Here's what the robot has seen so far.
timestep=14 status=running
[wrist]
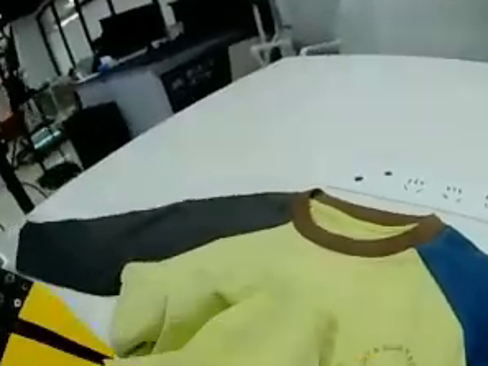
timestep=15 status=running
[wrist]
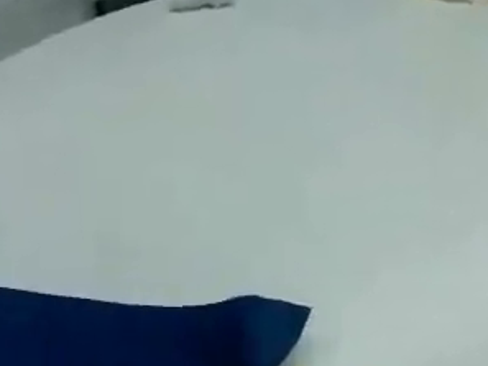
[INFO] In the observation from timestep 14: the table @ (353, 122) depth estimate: 49.4 cm
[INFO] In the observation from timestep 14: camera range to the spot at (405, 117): 47.1 cm
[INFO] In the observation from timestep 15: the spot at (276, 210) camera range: 21.9 cm
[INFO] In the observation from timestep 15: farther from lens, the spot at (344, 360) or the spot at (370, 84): The spot at (370, 84)
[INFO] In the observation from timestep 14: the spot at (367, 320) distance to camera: 20.6 cm
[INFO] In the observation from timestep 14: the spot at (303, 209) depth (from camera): 32.9 cm
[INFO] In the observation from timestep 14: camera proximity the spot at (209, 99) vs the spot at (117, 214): The spot at (117, 214)
